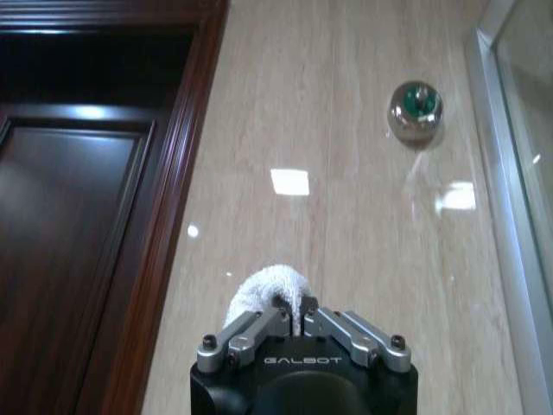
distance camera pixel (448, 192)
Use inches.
17.4

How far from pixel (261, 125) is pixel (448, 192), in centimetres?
32.7

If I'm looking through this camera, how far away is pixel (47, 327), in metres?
0.557

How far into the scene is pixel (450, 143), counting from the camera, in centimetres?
46.7

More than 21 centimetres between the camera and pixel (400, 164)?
yes

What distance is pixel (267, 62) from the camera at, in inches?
22.3

